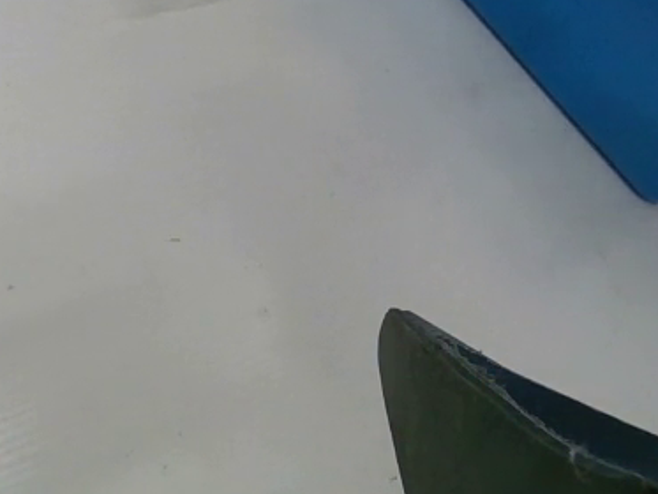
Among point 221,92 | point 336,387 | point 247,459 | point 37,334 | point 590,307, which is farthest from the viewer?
point 590,307

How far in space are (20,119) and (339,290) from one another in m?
0.201

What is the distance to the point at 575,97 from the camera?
58.6 cm

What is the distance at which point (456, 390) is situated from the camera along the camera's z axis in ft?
0.356

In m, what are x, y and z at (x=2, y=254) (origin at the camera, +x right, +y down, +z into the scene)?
(-0.160, 0.004, 0.356)

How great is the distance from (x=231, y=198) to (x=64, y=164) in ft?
0.316

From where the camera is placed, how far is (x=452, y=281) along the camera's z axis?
1.598ft

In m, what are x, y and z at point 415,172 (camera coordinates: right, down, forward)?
(0.053, -0.048, 0.509)

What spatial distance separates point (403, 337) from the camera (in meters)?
0.137

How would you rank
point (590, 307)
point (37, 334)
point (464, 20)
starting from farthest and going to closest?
point (464, 20), point (590, 307), point (37, 334)

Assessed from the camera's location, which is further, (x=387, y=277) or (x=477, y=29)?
(x=477, y=29)

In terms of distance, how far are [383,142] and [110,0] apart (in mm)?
194

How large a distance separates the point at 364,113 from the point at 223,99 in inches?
3.91

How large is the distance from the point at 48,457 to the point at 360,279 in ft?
0.669

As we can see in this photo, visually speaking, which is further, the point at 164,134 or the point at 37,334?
the point at 164,134

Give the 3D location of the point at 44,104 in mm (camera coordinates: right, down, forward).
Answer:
(-155, -78, 399)

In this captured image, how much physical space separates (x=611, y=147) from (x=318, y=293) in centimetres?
27.6

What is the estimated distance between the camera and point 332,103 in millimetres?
498

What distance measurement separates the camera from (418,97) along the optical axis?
53.8 centimetres

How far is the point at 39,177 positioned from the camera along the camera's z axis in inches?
14.98

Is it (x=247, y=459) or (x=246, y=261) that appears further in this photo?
(x=246, y=261)

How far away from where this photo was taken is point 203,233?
0.415 meters

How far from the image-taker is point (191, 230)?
0.413 meters
